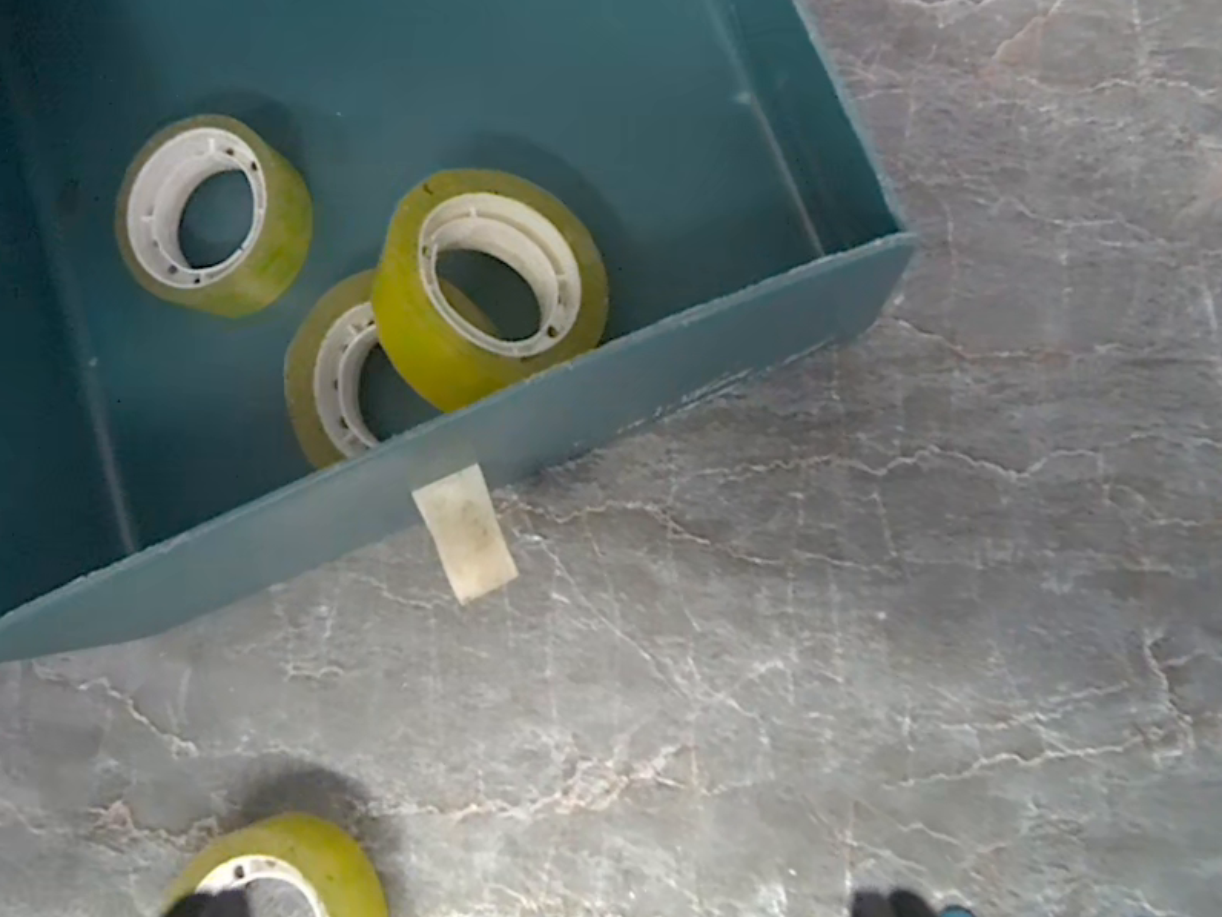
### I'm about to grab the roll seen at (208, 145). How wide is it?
About 4.7 cm, judging by the image.

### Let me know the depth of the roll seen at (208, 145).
24.8 cm or so.

